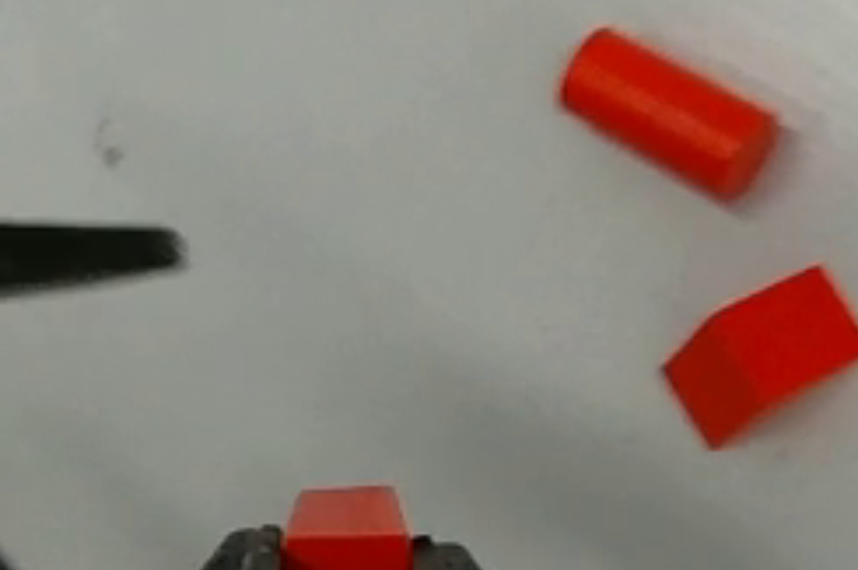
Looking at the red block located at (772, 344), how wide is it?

about 0.026 meters

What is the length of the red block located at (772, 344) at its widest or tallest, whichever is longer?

about 0.045 meters

